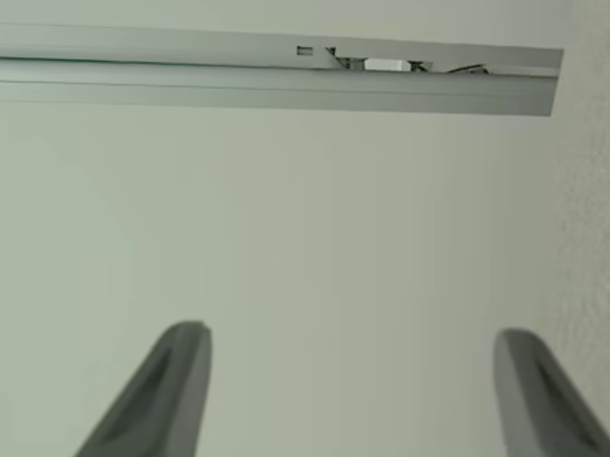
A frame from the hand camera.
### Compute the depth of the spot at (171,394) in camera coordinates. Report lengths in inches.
About 3.6 inches

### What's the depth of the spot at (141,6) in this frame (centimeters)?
About 64.8 centimeters

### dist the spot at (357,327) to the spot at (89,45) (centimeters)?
About 38.8 centimeters

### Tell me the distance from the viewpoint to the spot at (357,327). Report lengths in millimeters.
About 801 millimeters

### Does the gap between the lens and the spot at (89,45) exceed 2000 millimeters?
No

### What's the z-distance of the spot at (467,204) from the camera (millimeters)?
About 729 millimeters

